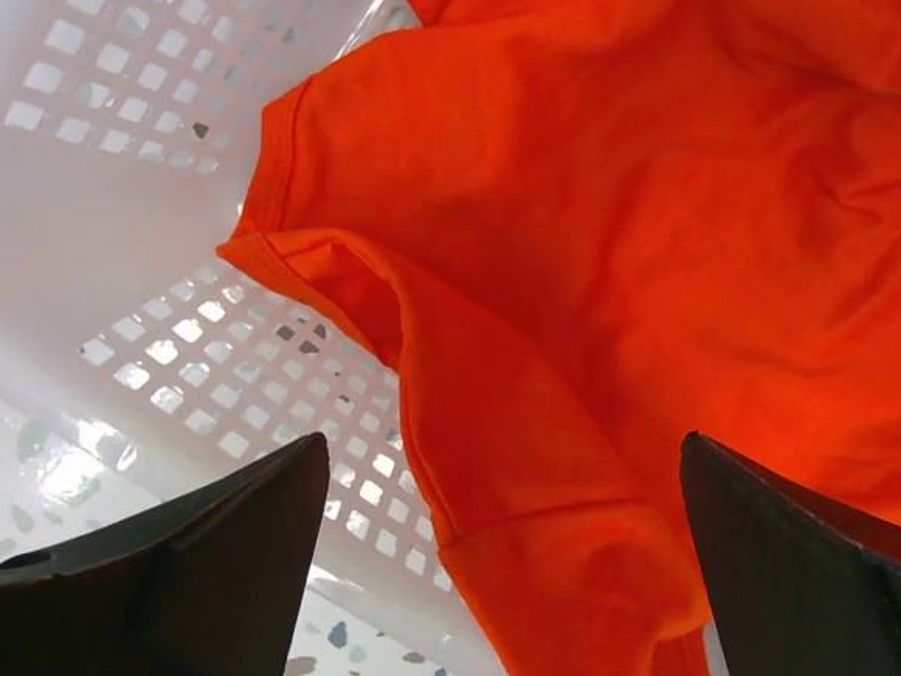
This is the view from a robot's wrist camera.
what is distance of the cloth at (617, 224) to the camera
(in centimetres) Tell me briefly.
Depth: 22.7 cm.
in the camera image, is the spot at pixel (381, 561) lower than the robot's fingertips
Yes.
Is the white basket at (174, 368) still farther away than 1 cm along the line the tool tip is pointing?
Yes.
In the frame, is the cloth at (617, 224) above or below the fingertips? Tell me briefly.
In the frame, the cloth at (617, 224) is above the fingertips.
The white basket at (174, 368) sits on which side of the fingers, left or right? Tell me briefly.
Left.
